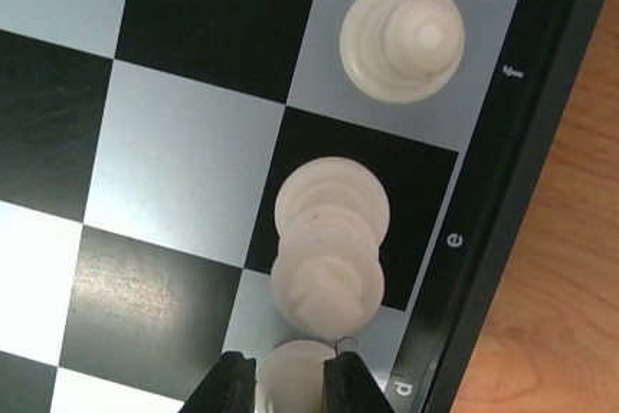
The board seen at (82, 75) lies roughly 7 centimeters from the fingertips.
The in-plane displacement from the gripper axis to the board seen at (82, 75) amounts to 4 centimeters left and 5 centimeters up.
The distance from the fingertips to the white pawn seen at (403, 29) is 6 centimeters.
